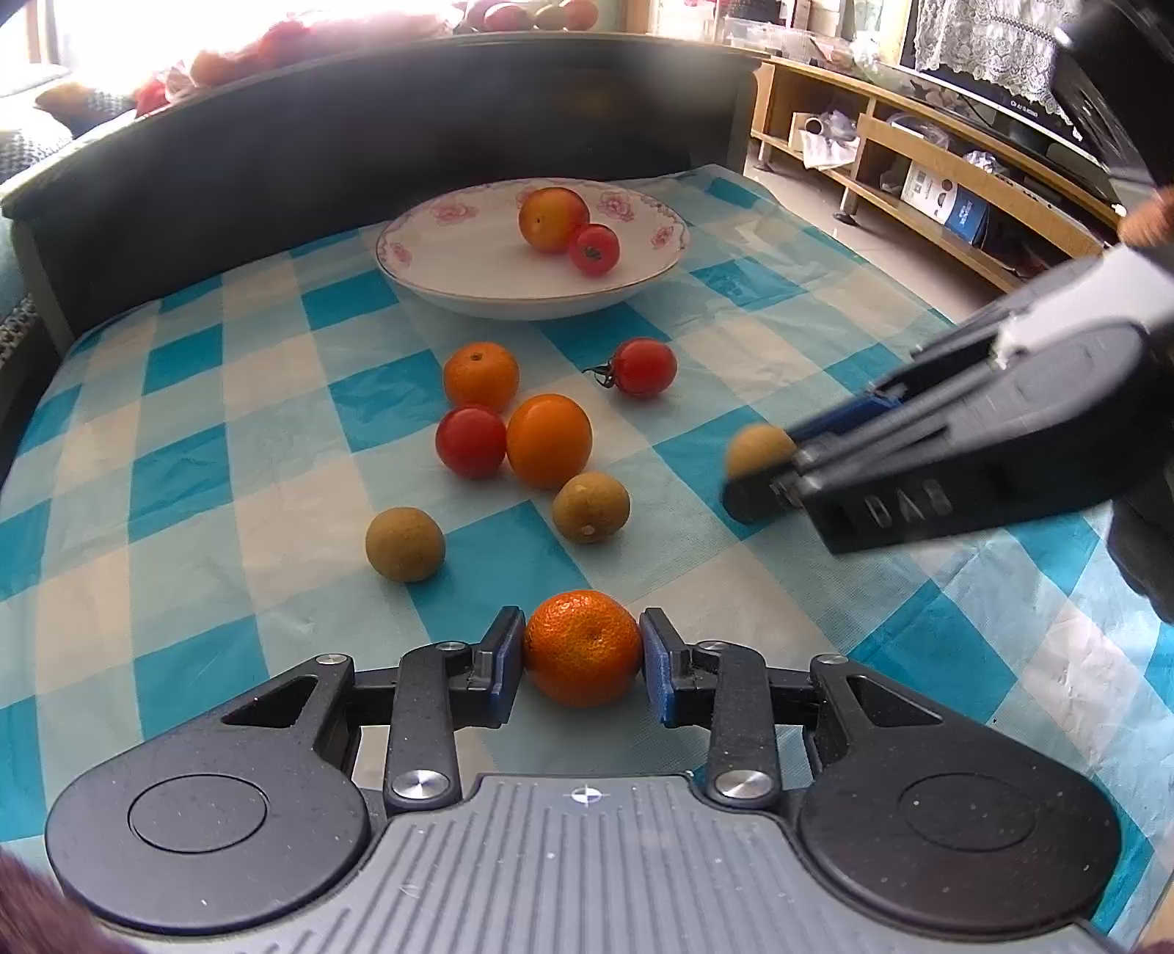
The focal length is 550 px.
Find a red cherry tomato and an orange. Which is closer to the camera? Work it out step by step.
Red cherry tomato: at (470, 435), depth ~ 18.9 cm
Orange: at (580, 647), depth ~ 12.8 cm
Depths: 12.8 < 18.9
Answer: orange
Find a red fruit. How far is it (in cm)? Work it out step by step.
Location: (642, 365)
Edges: (619, 345), (656, 394)
Size in the image = sqrt((656 - 619)**2 + (394 - 345)**2) = 61 px
Real size ~ 2.5 cm
Depth = focal length * real size / size in the image = 550 * 2.5 / 61 = 22.5 cm
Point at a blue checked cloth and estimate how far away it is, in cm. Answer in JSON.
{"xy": [213, 448], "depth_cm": 20.2}
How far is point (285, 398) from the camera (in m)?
0.227
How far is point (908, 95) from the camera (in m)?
0.963
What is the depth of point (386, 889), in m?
0.043
